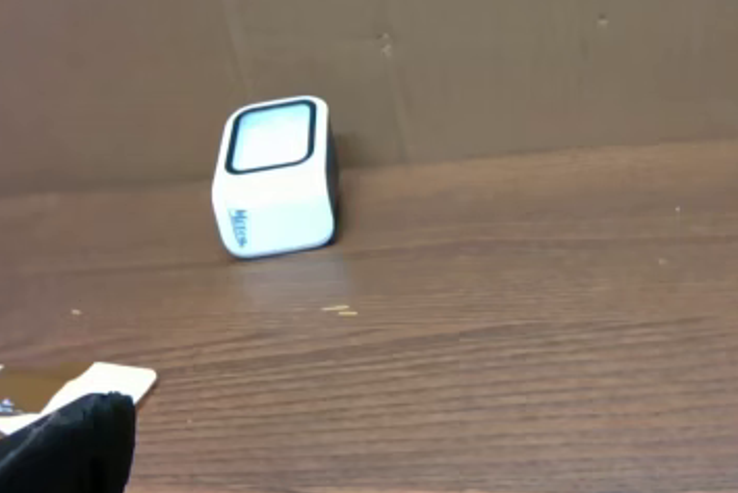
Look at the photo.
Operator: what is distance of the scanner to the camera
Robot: approx. 51.6cm
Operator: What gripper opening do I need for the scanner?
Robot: approx. 9.3cm
